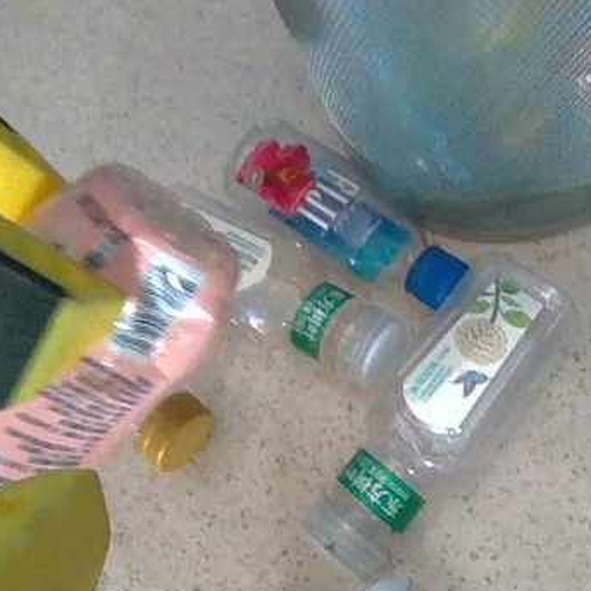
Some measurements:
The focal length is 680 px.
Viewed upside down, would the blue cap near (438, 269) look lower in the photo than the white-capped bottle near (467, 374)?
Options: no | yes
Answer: yes
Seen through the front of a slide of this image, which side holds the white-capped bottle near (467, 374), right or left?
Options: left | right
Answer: right
